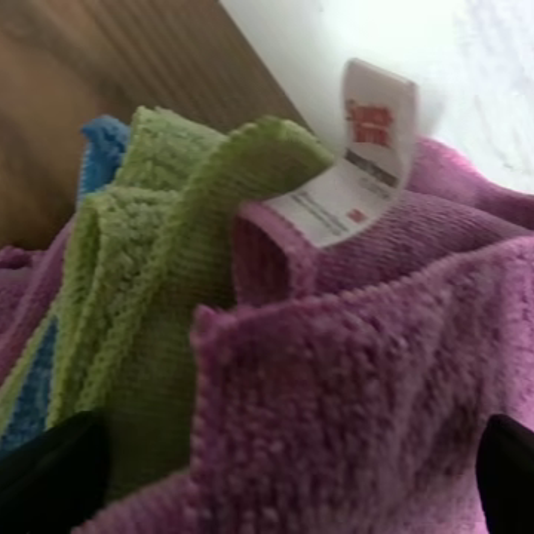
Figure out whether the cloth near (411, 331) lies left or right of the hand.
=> Right
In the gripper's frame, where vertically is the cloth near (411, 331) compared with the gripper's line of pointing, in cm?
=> Up by 2.9 cm
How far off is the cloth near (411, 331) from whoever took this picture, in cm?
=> Roughly 7.6 cm
